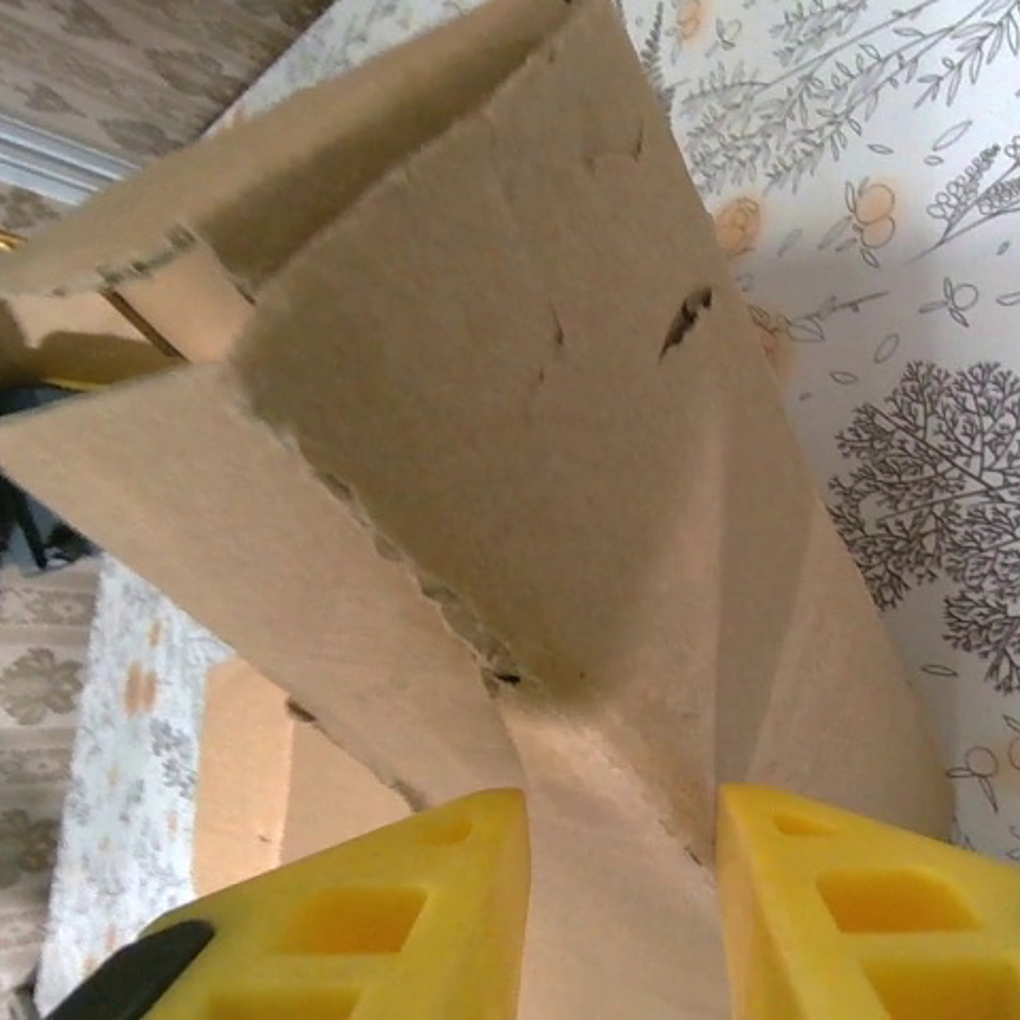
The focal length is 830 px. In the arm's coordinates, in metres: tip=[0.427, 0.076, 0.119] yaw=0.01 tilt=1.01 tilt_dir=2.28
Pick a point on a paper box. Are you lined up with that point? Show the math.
Paper box: pixel (502, 383)
Going straight down, the gripper lands at: (904, 792)
Gap right in the image: about 0.013 m (measured in the arm's xy plane; from this camera angle, the point appears left of the landing spot)
Gap up in the image: about 0.042 m
Image right, in the arm's axes = (cos(yaw), sin(yaw)) = (cos(0.01), sin(0.01)) = (1.000, 0.010)
Image up, in the arm's axes = (-sin(yaw), cos(yaw)) = (-0.010, 1.000)
Move = gap right * image right + gap up * image up = 0.013 * (1.000, 0.010) + 0.042 * (-0.010, 1.000) = (0.013, 0.042) m
New position = tip + move = (0.427, 0.076) + (0.013, 0.042) = (0.440, 0.118) m
Distance to move = sqrt(0.013^2 + 0.042^2) = 0.044 m
Lined up (within 0.02 m)? 0.044 >= 0.02, so no
